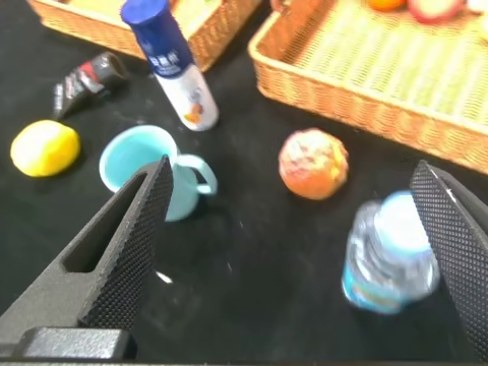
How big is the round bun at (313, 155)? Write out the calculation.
True size: about 7.9 cm
Endpoints: (313, 128), (313, 199)
Size in pixels = 199 - 128 = 71 px
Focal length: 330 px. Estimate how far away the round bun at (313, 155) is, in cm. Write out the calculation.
Depth = focal length * true size / size in pixels = 330 * 7.9 / 71 = 36.7 cm
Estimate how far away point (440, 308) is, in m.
0.306
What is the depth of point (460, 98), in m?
0.408
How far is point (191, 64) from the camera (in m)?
0.369
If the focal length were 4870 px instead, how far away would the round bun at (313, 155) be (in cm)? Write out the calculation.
Depth = focal length * true size / size in pixels = 4870 * 7.9 / 71 = 541.9 cm
